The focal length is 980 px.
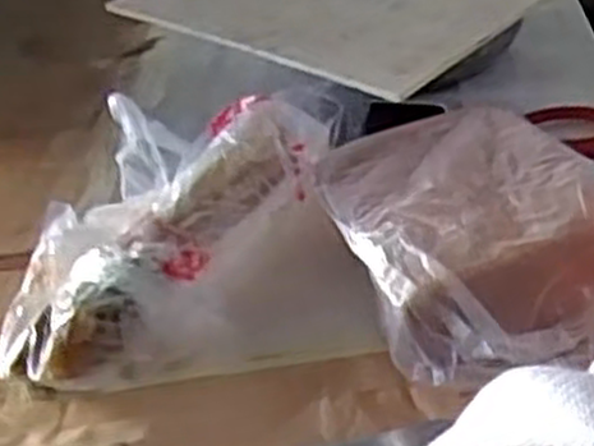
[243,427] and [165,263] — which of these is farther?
[165,263]

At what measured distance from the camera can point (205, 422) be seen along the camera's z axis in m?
0.470

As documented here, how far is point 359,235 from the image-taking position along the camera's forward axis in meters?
0.472

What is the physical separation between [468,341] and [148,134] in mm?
263

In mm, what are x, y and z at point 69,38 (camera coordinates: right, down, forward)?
(-206, -171, 976)

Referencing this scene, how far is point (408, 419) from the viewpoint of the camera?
43.6 centimetres

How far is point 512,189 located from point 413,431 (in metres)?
0.127

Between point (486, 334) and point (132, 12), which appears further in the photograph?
point (132, 12)

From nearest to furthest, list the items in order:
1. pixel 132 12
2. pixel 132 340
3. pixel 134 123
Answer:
pixel 132 340, pixel 134 123, pixel 132 12

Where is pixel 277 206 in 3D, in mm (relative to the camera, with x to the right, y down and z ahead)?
(-9, -9, 552)

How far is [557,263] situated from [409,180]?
101mm

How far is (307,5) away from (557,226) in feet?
0.974

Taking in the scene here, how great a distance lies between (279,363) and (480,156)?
0.480ft

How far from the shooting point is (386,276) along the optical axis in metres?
0.445

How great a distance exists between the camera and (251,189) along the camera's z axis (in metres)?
0.540

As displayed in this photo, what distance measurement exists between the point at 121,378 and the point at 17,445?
5.6 cm

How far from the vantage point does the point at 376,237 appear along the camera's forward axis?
46.3 cm

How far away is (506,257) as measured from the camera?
427 millimetres

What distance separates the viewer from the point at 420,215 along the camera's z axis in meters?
0.462

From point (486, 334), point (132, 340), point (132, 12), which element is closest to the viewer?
point (486, 334)

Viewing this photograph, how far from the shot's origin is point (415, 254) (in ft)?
1.447

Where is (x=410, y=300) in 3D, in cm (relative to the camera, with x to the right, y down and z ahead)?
(5.1, 3.5, 43.1)
